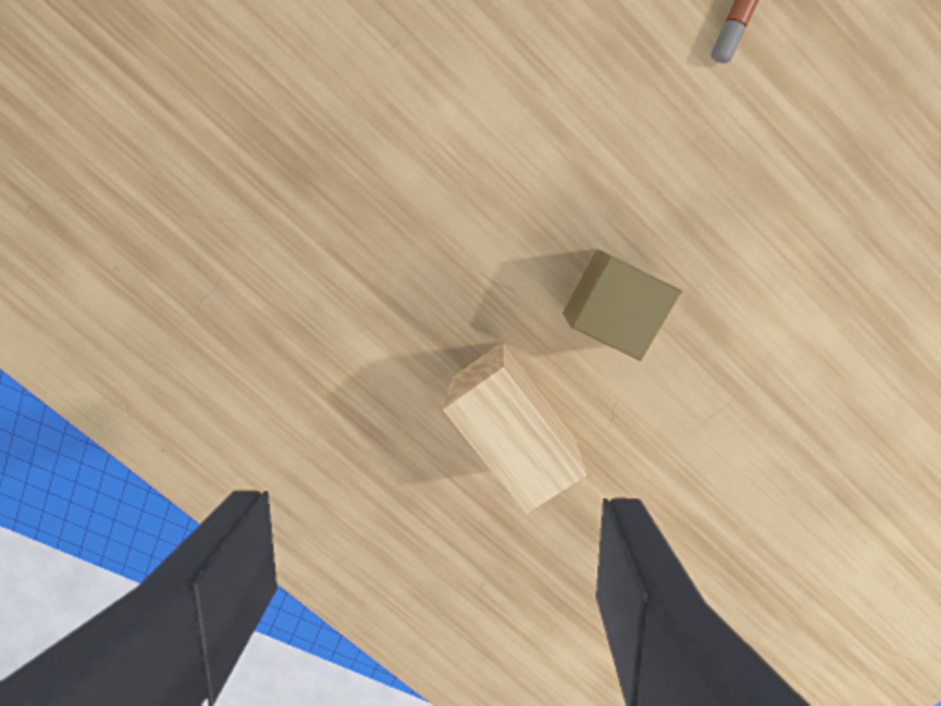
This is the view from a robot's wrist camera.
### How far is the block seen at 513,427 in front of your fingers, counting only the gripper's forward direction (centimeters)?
approximately 10.3 cm

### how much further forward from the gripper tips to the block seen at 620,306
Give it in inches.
approximately 4.5 in

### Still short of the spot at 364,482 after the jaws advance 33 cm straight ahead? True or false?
false

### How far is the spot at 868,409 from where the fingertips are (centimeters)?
approximately 23.2 cm

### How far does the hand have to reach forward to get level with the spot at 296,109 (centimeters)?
approximately 14.8 cm

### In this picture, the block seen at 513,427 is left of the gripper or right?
right

